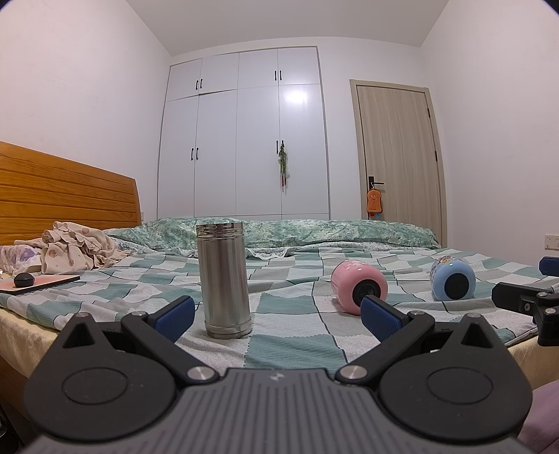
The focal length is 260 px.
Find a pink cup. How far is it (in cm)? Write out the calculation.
Position in the image: (354, 279)
Edges: (336, 296), (380, 271)
Span in the image = sqrt((380 - 336)**2 + (296 - 271)**2) = 51 px
Physical span ~ 7.9 cm
Depth = focal length * physical span / span in the image = 260 * 7.9 / 51 = 40.3 cm
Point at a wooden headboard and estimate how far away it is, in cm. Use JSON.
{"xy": [103, 200], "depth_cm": 159.9}
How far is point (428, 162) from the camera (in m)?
2.298
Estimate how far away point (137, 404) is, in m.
0.044
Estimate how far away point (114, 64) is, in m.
1.540
